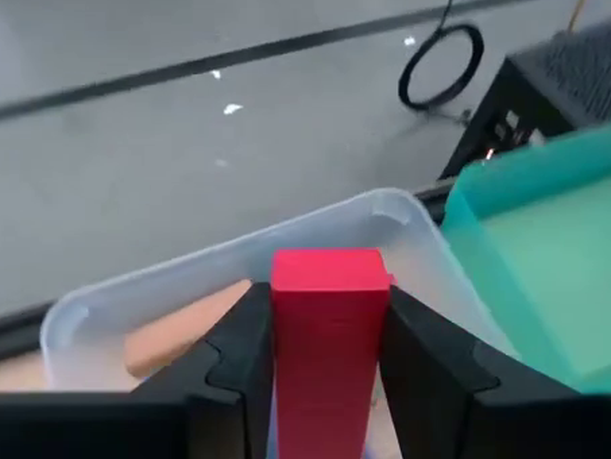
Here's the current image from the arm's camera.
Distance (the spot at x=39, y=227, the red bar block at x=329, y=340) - 1.321 meters.
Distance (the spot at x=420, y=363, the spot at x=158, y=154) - 1.348 meters.
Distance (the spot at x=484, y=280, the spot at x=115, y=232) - 1.136 meters.
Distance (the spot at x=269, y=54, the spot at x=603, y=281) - 1.451 meters.
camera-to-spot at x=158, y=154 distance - 1.315 meters.
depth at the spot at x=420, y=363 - 0.076 meters.
